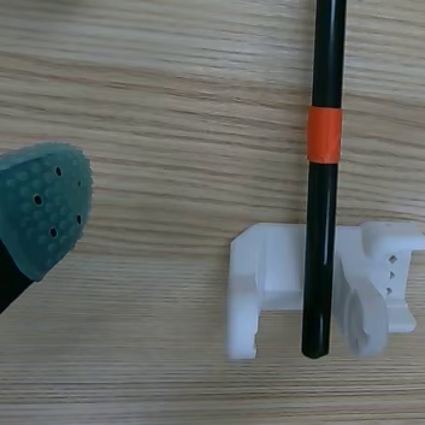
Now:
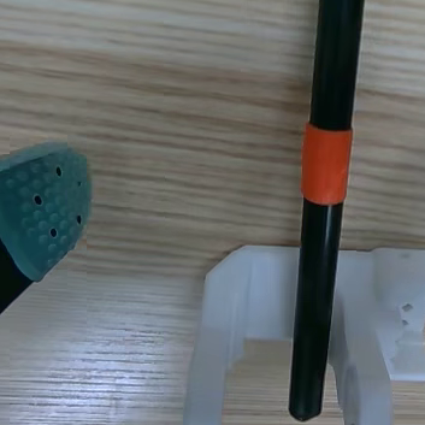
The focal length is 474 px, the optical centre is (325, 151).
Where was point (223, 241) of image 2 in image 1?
[240, 222]
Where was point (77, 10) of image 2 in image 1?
[141, 38]
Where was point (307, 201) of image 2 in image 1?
[312, 163]
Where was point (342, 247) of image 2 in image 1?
[334, 224]
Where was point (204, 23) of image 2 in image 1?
[231, 46]
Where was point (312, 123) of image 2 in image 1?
[314, 105]
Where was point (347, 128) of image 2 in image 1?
[339, 106]
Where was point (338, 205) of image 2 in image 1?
[335, 166]
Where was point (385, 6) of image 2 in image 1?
[357, 33]
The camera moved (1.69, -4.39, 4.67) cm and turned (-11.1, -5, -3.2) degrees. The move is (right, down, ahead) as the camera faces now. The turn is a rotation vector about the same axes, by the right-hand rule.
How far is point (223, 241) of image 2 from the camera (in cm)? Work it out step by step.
Match in image 1: (240, 222)
Lens distortion: small
Corrected for the turn = (240, 222) rotated by (11.1, 5, 3.2) degrees = (282, 126)
Parallax in y = 126 - 241 = -115 px
Pixels from centre = 126 - 151 = -25 px
Depth = (focal length * move down - pixels from centre * move ahead) / parallax = (474 * (-4.39) - (-25) * 4.67) / (-115) = (-2080.86 - (-116.75)) / (-115) = -1964.11 / (-115) = 17.1 cm
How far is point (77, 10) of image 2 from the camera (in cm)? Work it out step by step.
Match in image 1: (141, 38)
Lens distortion: small
Corrected for the turn = (141, 38) rotated by (11.1, 5, 3.2) degrees = (186, -70)
Parallax in x = 186 - 77 = 109 px
Pixels from centre = 186 - 325 = -139 px
Depth = (focal length * move right - pixels from centre * move ahead) / parallax = (474 * 1.69 - (-139) * 4.67) / 109 = (801.06 - (-649.13)) / 109 = 1450.19 / 109 = 13.3 cm
